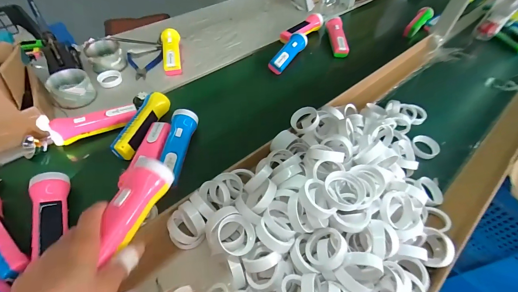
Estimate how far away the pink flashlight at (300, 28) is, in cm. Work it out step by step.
Opposite edges: (281, 42), (322, 16)
Real span ≈ 15.4 cm
Span in the image = √((322 - 281)² + (42 - 16)²) = 49 px
Focal length ≈ 260 px
Distance = focal length · real span / span in the image = 260 · 15.4 / 49 = 81.7 cm
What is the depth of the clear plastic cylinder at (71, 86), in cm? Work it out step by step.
Opposite edges: (46, 88), (95, 88)
Real span ≈ 11.1 cm
Span in the image = 95 - 46 = 49 px
Distance = focal length · real span / span in the image = 260 · 11.1 / 49 = 58.9 cm
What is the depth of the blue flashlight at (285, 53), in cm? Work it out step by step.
Opposite edges: (304, 34), (271, 71)
Real span ≈ 14.1 cm
Span in the image = √((304 - 271)² + (71 - 34)²) = 50 px
Distance = focal length · real span / span in the image = 260 · 14.1 / 50 = 73.3 cm
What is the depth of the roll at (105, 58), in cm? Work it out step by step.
Opposite edges: (85, 55), (125, 55)
Real span ≈ 10.5 cm
Span in the image = 125 - 85 = 40 px
Distance = focal length · real span / span in the image = 260 · 10.5 / 40 = 68.2 cm
